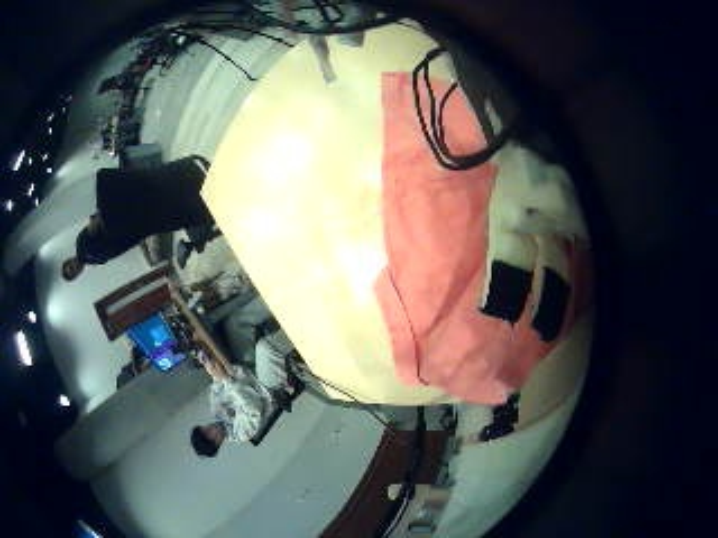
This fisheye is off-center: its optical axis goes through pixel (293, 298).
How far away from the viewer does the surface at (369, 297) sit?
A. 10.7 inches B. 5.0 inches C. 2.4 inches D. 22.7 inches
A. 10.7 inches
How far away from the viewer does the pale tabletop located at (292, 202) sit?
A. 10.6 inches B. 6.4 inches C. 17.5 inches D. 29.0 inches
A. 10.6 inches
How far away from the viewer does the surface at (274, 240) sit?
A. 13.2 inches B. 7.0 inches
A. 13.2 inches
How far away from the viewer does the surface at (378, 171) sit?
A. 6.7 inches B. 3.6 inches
A. 6.7 inches
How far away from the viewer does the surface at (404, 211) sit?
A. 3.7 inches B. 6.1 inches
B. 6.1 inches
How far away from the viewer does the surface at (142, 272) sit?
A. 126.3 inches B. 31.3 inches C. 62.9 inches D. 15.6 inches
A. 126.3 inches
